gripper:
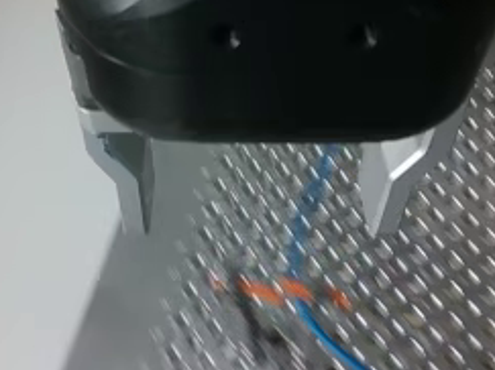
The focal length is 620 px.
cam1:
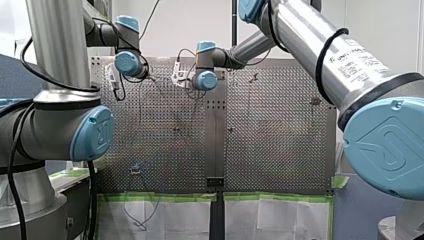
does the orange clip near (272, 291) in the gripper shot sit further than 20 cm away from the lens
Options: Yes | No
Yes
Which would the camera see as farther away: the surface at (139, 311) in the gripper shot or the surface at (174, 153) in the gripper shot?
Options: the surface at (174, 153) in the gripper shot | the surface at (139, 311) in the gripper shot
the surface at (174, 153) in the gripper shot
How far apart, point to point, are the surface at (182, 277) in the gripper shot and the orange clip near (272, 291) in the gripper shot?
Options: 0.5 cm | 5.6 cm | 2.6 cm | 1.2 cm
5.6 cm
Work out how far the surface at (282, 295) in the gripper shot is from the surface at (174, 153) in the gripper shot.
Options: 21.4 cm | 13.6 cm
13.6 cm
